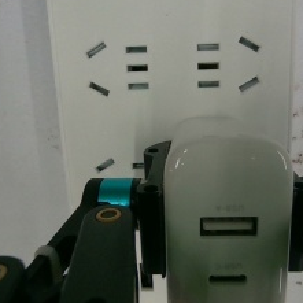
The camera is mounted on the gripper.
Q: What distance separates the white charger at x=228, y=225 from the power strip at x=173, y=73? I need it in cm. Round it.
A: 6
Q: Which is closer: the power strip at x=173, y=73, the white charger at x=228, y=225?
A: white charger
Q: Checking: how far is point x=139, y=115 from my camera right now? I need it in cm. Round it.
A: 11
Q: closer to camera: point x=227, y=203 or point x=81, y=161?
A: point x=227, y=203
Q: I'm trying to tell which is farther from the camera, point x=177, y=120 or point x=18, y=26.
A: point x=18, y=26
